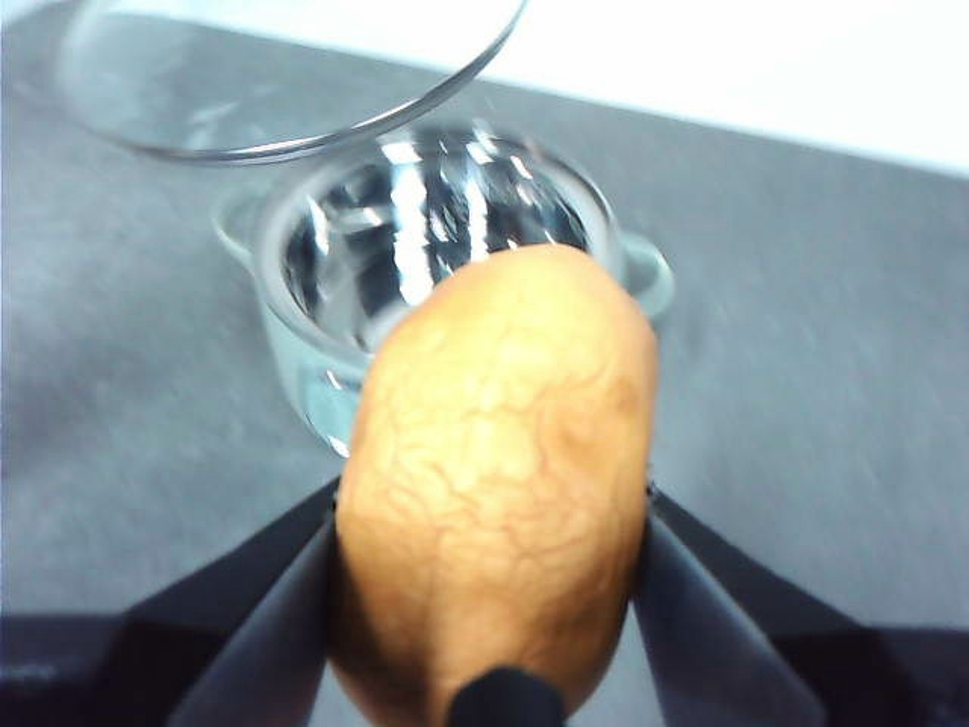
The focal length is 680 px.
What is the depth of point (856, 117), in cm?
72.0
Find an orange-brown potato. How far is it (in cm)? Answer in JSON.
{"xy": [492, 491], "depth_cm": 8.8}
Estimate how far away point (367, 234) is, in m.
0.522
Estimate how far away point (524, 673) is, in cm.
7.8
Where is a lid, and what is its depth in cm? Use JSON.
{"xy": [183, 79], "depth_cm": 80.0}
